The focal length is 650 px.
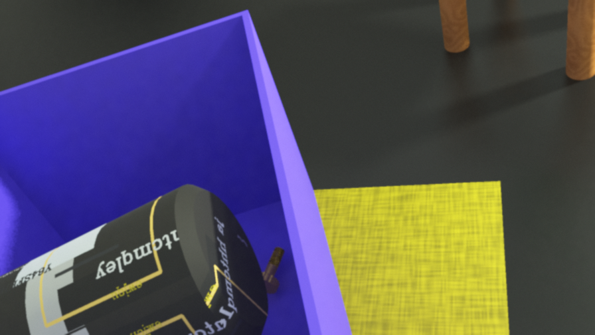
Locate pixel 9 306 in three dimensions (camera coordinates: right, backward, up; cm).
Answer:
(-13.0, -29.4, -6.3)

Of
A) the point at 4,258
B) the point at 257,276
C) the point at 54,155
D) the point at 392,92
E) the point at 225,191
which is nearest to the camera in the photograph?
the point at 257,276

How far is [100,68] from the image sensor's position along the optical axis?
0.408 metres

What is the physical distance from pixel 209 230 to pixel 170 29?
0.507 metres

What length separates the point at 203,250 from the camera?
278 mm

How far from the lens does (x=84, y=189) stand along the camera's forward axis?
18.62 inches

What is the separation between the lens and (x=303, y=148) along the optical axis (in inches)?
21.92

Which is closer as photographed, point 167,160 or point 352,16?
point 167,160

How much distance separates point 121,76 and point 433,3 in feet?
1.187

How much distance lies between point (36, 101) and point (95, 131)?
4.3 centimetres

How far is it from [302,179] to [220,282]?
0.146 meters

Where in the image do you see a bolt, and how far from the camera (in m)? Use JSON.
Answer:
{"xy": [272, 270], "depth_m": 0.455}

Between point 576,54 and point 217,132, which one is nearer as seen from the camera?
point 217,132

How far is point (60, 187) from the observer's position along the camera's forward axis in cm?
46.8

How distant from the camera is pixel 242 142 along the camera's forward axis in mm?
469

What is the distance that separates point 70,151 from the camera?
17.64 inches

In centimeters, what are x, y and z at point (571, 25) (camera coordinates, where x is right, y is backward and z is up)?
(21.0, -49.8, 10.9)

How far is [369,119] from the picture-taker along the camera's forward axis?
560 mm
